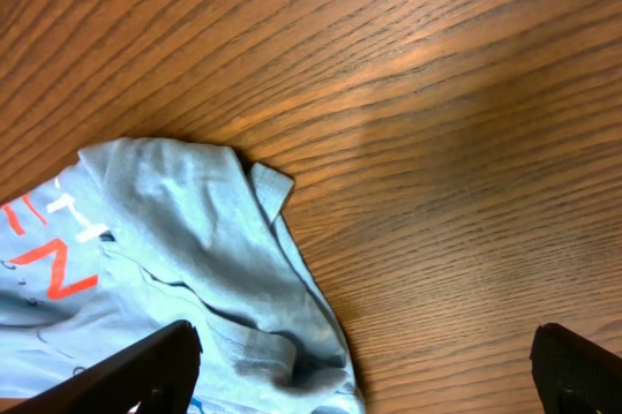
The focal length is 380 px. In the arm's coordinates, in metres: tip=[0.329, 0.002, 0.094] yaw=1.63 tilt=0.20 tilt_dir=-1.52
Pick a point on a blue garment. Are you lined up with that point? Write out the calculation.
Blue garment: pixel (145, 241)
Where the gripper would land: (406, 191)
Offset right in the picture ≈ -0.117 m
Offset up in the picture ≈ -0.018 m
Picture right, in the arm's axes = (cos(yaw), sin(yaw)) = (cos(1.63), sin(1.63)) = (-0.059, 0.998)
Picture up, in the arm's axes = (-sin(yaw), cos(yaw)) = (-0.998, -0.059)
Move = offset right * picture right + offset up * picture up = -0.117 * (-0.059, 0.998) + (-0.018) * (-0.998, -0.059) = (0.025, -0.116) m
Goal = tip + move = (0.329, 0.002) + (0.025, -0.116) = (0.354, -0.114) m
Length of the move = sqrt(0.025^2 + (-0.116)^2) = 0.119 m
Lined up (within 0.02 m)? 0.119 >= 0.02, so no
